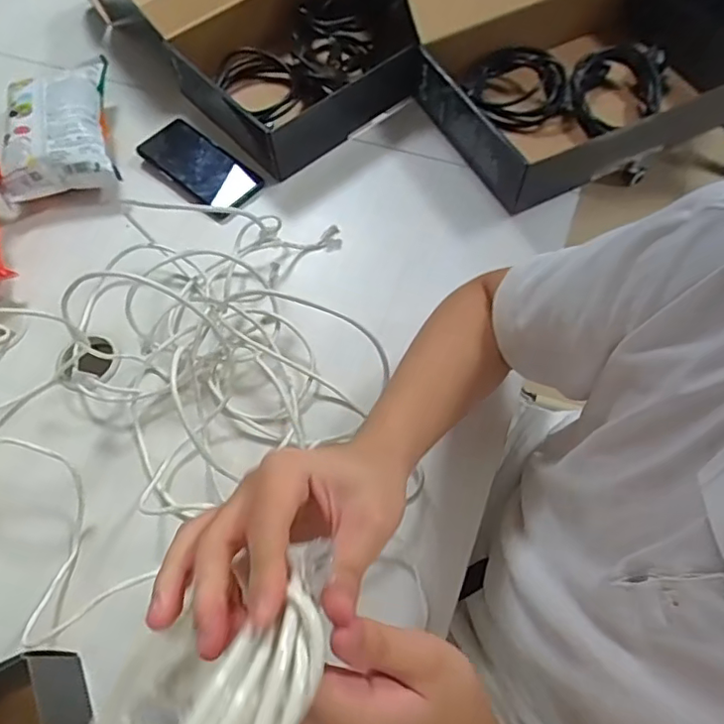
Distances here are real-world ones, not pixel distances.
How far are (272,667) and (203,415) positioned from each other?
371 mm

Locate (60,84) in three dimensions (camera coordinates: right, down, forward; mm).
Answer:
(-384, -352, 721)

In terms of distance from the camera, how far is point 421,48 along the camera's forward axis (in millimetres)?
680

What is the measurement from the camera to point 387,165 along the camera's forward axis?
72.0 cm

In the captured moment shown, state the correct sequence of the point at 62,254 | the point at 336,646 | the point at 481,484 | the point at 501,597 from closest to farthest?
the point at 336,646
the point at 501,597
the point at 481,484
the point at 62,254

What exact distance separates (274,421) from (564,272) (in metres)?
0.311

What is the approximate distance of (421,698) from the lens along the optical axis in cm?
26.0

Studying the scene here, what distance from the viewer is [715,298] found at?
0.276 m

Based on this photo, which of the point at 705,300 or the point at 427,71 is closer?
the point at 705,300

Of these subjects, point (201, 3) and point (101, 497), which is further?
point (201, 3)

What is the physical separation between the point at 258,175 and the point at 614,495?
572 mm

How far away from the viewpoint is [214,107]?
2.456 ft

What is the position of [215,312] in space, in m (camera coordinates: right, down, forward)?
(-0.147, -0.049, 0.571)

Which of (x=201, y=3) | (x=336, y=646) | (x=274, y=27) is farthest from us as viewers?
(x=201, y=3)

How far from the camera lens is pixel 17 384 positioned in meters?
0.604

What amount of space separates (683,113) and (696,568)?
56.1 cm

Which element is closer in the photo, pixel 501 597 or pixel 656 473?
pixel 656 473

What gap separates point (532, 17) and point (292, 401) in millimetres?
579

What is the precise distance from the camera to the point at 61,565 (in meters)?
0.513

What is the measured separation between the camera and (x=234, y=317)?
1.892 ft

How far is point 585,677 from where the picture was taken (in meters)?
0.349

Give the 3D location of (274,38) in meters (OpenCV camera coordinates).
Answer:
(-0.125, -0.461, 0.808)

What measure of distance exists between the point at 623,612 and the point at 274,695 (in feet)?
0.698
